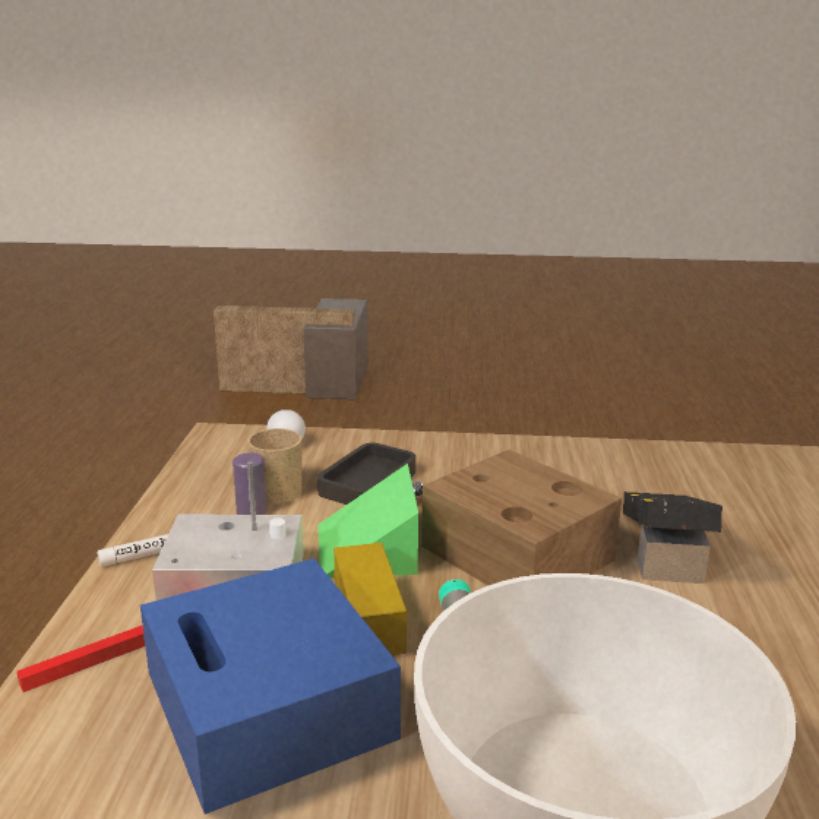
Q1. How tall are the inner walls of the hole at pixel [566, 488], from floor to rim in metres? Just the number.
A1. 0.007

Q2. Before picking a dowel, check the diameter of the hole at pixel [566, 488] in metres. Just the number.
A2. 0.027

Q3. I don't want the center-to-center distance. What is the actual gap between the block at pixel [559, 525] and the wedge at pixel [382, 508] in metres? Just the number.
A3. 0.009

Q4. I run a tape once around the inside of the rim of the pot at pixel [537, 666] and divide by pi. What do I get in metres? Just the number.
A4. 0.197

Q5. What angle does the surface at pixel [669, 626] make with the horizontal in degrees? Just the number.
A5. 84

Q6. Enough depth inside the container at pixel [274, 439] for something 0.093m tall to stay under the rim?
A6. no

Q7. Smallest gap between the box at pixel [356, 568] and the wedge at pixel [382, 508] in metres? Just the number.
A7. 0.008

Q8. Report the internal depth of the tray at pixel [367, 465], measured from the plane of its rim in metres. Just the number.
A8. 0.013

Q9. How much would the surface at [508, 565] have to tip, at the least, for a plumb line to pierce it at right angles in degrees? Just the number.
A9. 90

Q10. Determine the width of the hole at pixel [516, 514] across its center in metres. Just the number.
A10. 0.026

